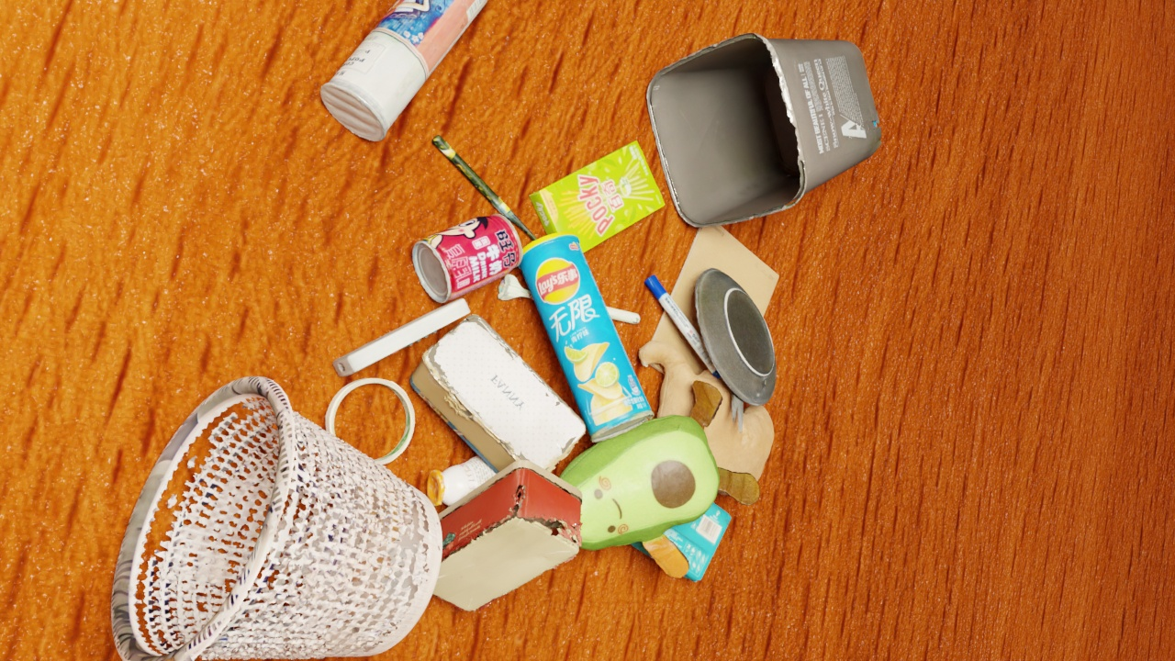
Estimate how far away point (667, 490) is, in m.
0.866
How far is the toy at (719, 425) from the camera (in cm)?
101.0
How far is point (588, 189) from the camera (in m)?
0.955
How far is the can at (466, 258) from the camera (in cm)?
85.0
